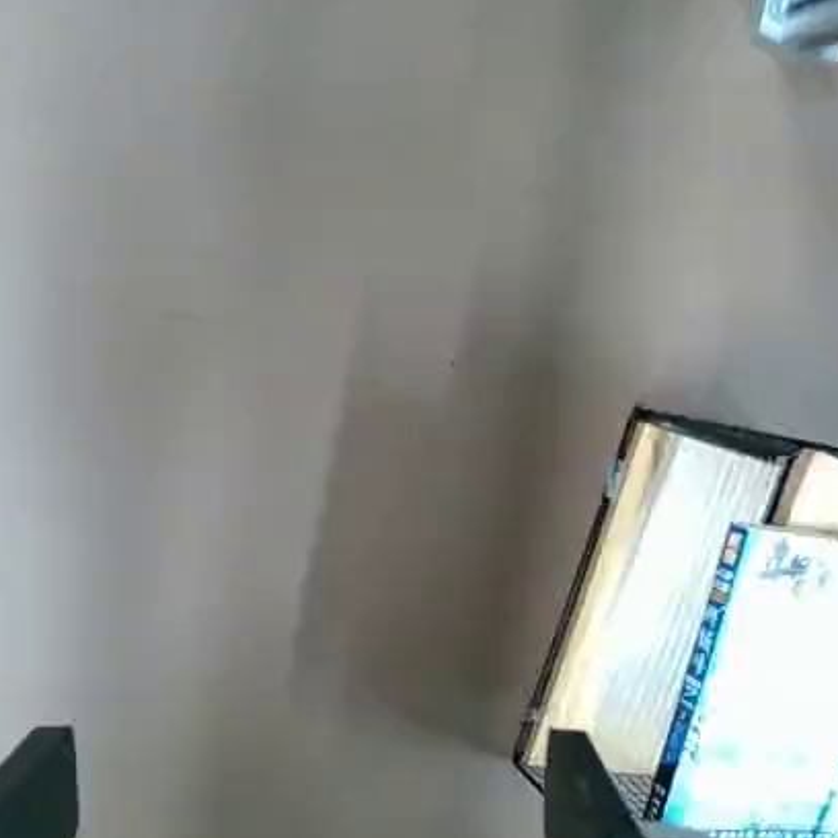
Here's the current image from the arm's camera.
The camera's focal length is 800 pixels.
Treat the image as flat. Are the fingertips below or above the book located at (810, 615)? Below
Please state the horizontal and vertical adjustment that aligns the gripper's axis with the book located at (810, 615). Right: 28.4 centimeters, down: 7.4 centimeters
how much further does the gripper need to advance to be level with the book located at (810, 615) 33.5 centimeters
